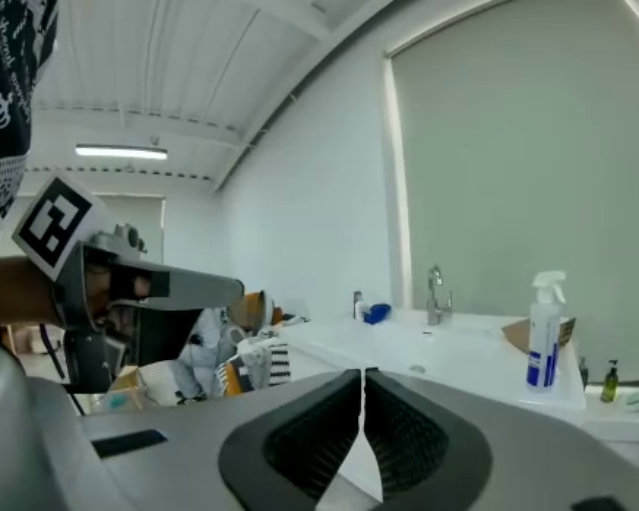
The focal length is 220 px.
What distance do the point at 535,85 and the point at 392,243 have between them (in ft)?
3.62

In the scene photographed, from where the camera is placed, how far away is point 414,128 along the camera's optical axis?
1.14 meters

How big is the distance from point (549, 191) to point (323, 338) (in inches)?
44.62

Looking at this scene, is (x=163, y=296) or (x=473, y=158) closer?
(x=163, y=296)

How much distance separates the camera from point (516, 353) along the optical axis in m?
0.45

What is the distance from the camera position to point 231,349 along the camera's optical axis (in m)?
1.60

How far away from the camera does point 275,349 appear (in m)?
1.32

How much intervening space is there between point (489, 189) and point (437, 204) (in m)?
0.28

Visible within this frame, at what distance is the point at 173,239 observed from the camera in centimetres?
397.3

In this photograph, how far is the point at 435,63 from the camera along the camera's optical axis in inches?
38.87

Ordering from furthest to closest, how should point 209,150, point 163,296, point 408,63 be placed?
point 209,150 → point 408,63 → point 163,296

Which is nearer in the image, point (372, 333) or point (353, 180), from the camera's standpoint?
point (372, 333)

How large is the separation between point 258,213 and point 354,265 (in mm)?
1739

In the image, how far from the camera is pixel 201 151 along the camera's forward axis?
3.38 metres

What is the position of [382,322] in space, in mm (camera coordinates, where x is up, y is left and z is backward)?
(-329, -297, -1000)

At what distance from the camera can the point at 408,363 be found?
0.54 m

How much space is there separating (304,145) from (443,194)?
129.2 cm

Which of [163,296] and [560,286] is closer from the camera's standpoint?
[163,296]

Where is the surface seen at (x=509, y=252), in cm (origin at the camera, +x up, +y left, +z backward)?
(1.9, -83.3, -74.5)

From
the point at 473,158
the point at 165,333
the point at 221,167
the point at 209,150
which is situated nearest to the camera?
the point at 165,333

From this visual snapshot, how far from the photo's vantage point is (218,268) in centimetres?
434.1

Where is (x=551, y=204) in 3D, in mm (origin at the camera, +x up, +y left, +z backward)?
(229, -947, -588)

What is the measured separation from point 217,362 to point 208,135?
2.77 meters
